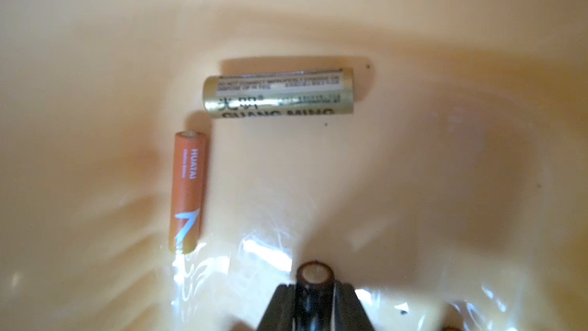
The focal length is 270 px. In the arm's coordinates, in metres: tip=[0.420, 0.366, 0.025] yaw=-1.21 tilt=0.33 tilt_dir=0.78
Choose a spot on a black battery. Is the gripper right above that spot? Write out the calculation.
Black battery: at (313, 305)
Going straight down, the gripper lands at: (310, 298)
Gap right in the picture ≈ 0.002 m
Gap up in the picture ≈ 0.007 m (measured in the arm's xy plane; from this camera angle, the point appears below the landing spot)
Picture right, in the arm's axes = (cos(yaw), sin(yaw)) = (cos(-1.21), sin(-1.21)) = (0.353, -0.936)
Picture up, in the arm's axes = (-sin(yaw), cos(yaw)) = (0.936, 0.353)
Move = gap right · picture right + gap up · picture up = 0.002 · (0.353, -0.936) + 0.007 · (0.936, 0.353) = (0.007, 0.001) m
Goal = tip + move = (0.420, 0.366) + (0.007, 0.001) = (0.427, 0.367) m
Length of the move = √(0.007² + 0.001²) = 0.007 m
Lined up (within 0.02 m)? 0.007 < 0.02, so yes
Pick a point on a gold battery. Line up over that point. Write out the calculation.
Gold battery: at (278, 96)
Going straight down, the gripper lands at: (310, 298)
Gap right in the picture ≈ -0.009 m
Gap up in the picture ≈ 0.066 m
Picture right, in the arm's axes = (cos(yaw), sin(yaw)) = (cos(-1.21), sin(-1.21)) = (0.353, -0.936)
Picture up, in the arm's axes = (-sin(yaw), cos(yaw)) = (0.936, 0.353)
Move = gap right · picture right + gap up · picture up = -0.009 · (0.353, -0.936) + 0.066 · (0.936, 0.353) = (0.059, 0.032) m
Goal = tip + move = (0.420, 0.366) + (0.059, 0.032) = (0.479, 0.398) m
Length of the move = √(0.059² + 0.032²) = 0.067 m
Lined up before moving (within 0.02 m)? 0.067 ≥ 0.02, so no
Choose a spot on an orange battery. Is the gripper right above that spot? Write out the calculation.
Orange battery: at (187, 191)
Going straight down, the gripper lands at: (310, 298)
Gap right in the picture ≈ -0.045 m
Gap up in the picture ≈ 0.036 m
Picture right, in the arm's axes = (cos(yaw), sin(yaw)) = (cos(-1.21), sin(-1.21)) = (0.353, -0.936)
Picture up, in the arm's axes = (-sin(yaw), cos(yaw)) = (0.936, 0.353)
Move = gap right · picture right + gap up · picture up = -0.045 · (0.353, -0.936) + 0.036 · (0.936, 0.353) = (0.018, 0.055) m
Goal = tip + move = (0.420, 0.366) + (0.018, 0.055) = (0.438, 0.421) m
Length of the move = √(0.018² + 0.055²) = 0.058 m
Lined up (within 0.02 m)? 0.058 ≥ 0.02, so no
